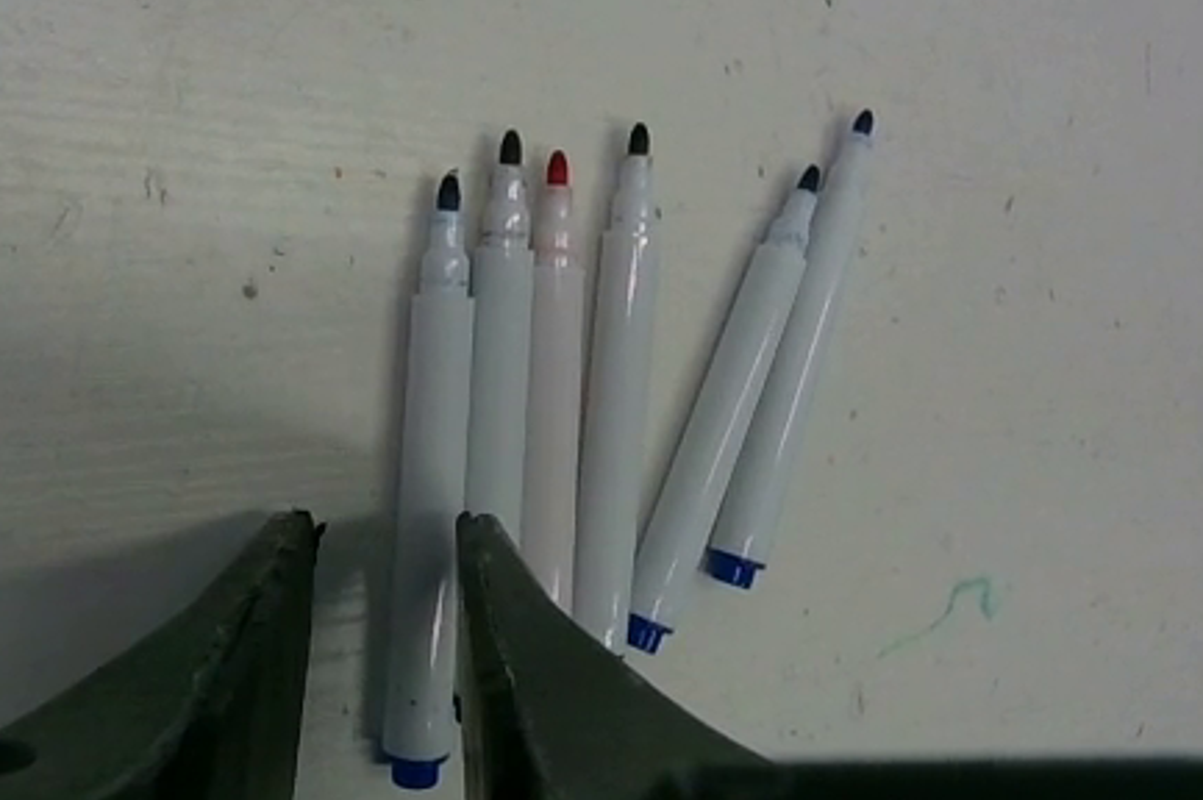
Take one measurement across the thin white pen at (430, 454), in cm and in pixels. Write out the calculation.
Real size ≈ 8.9 cm
Endpoints: (415, 788), (443, 183)
Size in the image = sqrt((443 - 415)^2 + (788 - 183)^2) = 606 px
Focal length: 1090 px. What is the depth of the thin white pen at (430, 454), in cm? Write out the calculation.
Depth = focal length * real size / size in the image = 1090 * 8.9 / 606 = 16.0 cm
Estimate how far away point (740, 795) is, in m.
0.034
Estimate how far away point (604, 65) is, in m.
0.172
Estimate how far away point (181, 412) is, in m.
0.144
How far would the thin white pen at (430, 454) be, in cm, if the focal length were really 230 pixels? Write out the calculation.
Depth = focal length * real size / size in the image = 230 * 8.9 / 606 = 3.4 cm
